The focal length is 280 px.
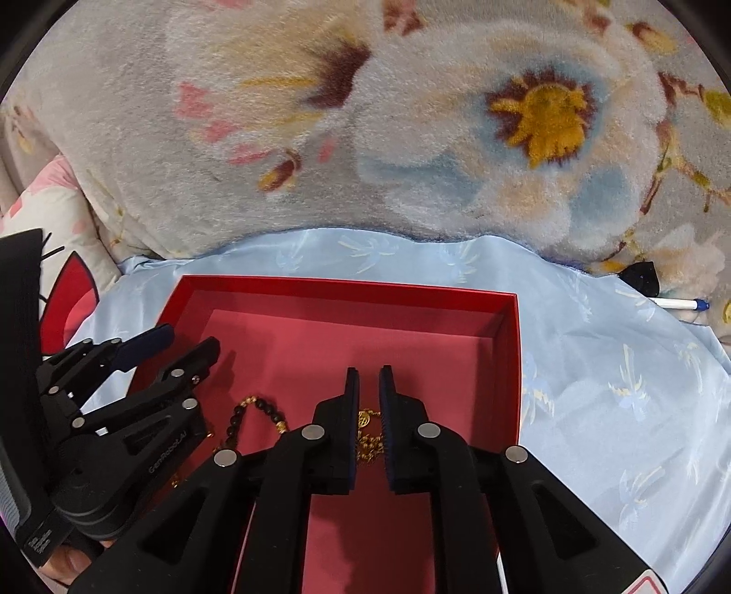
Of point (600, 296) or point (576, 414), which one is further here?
point (600, 296)

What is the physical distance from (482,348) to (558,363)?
56 millimetres

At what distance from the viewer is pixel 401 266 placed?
8.64 inches

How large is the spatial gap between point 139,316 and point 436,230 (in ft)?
1.126

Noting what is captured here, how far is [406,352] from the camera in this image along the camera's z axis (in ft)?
0.584

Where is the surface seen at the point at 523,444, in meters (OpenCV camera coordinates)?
(0.094, 0.083, 0.137)

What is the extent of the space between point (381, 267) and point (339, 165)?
8.6 centimetres

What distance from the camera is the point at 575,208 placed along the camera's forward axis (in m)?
0.159

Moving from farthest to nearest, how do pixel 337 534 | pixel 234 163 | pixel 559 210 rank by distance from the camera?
1. pixel 234 163
2. pixel 559 210
3. pixel 337 534

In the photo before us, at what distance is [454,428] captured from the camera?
0.146 m

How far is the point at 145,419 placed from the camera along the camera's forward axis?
8.2cm

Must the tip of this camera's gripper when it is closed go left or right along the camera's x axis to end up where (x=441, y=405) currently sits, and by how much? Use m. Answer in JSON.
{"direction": "right", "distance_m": 0.042}

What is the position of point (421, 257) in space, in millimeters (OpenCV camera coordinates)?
(44, -40, 224)

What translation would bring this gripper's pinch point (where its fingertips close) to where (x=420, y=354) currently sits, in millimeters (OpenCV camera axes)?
(32, -7, 46)

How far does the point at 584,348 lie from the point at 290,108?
25.8 centimetres

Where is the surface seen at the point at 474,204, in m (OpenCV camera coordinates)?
(0.080, -0.076, 0.189)

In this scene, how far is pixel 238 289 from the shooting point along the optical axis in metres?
0.191

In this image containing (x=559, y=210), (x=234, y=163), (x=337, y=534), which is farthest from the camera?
(x=234, y=163)

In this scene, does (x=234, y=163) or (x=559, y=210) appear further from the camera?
(x=234, y=163)

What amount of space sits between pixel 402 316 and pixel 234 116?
188mm

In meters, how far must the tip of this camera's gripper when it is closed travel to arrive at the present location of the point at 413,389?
0.046

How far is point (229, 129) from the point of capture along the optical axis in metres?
0.166

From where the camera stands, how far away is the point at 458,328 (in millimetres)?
169

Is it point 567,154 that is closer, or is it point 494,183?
point 567,154

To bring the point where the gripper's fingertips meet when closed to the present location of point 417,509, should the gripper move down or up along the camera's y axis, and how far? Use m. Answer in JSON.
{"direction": "down", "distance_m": 0.075}

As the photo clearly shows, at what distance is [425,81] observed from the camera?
0.384 feet

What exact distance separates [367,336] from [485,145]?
14.8cm
